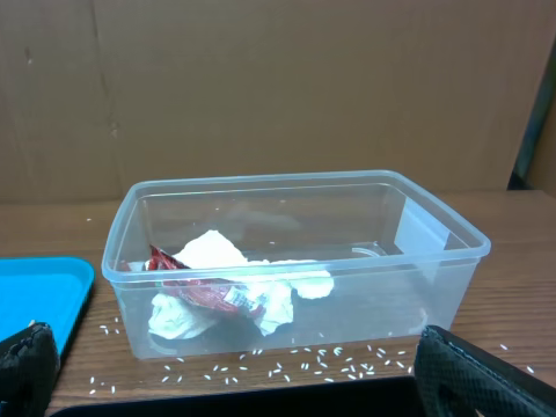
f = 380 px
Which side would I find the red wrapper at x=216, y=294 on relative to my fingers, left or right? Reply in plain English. The lateral correction needed for the red wrapper at x=216, y=294 is to the left.
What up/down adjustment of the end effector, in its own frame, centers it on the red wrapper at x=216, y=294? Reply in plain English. For the arm to point straight at the red wrapper at x=216, y=294, its up/down shift in the gripper's own frame is 0.114 m down.
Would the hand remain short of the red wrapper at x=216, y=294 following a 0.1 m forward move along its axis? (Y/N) Y.
